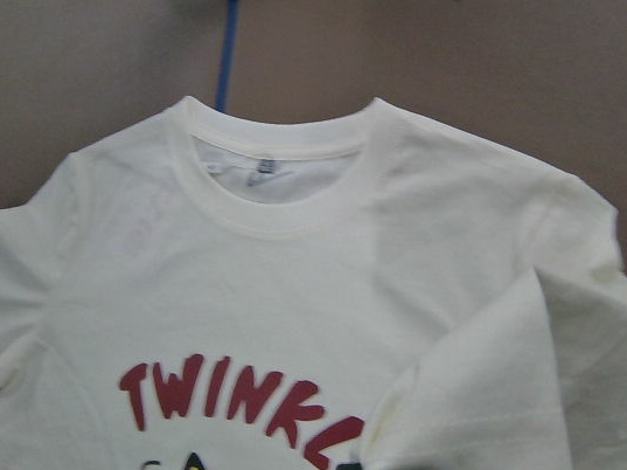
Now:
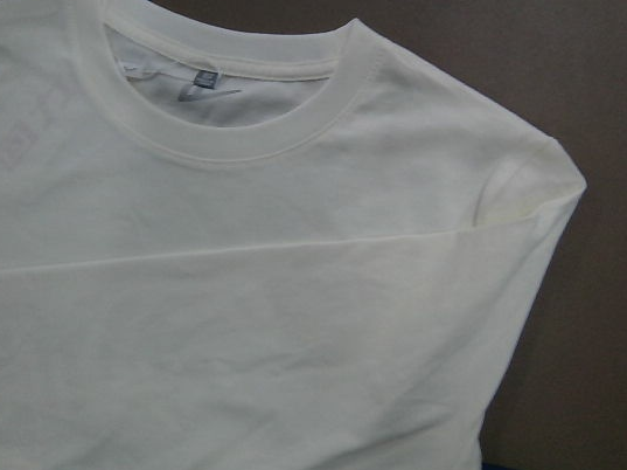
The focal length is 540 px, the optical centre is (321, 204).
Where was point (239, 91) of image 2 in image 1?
[292, 172]
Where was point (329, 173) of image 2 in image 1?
[371, 232]
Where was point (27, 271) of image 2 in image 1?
[147, 335]
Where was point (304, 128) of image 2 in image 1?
[346, 195]
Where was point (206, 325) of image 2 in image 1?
[279, 373]
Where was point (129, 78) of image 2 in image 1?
[211, 174]
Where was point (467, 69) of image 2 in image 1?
[483, 124]
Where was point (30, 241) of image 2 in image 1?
[149, 310]
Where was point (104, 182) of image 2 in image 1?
[198, 259]
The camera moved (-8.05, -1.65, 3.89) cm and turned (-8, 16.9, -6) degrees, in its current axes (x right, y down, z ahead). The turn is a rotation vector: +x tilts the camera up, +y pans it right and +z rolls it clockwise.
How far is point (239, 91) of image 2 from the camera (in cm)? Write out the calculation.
In image 1: (292, 172)
Lens distortion: small
Corrected for the turn = (292, 172) rotated by (8, -16.9, 6) degrees = (131, 78)
Disparity in x = 131 − 239 = -108 px
Pixels from centre = 131 − 321 = -190 px
Depth = (focal length × move right − pixels from centre × move ahead) ÷ disparity = (540 × (-8.05) − (-190) × 3.89) ÷ (-108) = (-4347 − (-739.1)) ÷ (-108) = -3607.9 ÷ (-108) = 33.4 cm
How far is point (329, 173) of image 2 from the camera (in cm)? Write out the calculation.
In image 1: (371, 232)
Lens distortion: small
Corrected for the turn = (371, 232) rotated by (8, -16.9, 6) degrees = (211, 153)
Disparity in x = 211 − 329 = -118 px
Pixels from centre = 211 − 321 = -110 px
Depth = (focal length × move right − pixels from centre × move ahead) ÷ disparity = (540 × (-8.05) − (-110) × 3.89) ÷ (-118) = (-4347 − (-427.9)) ÷ (-118) = -3919.1 ÷ (-118) = 33.2 cm
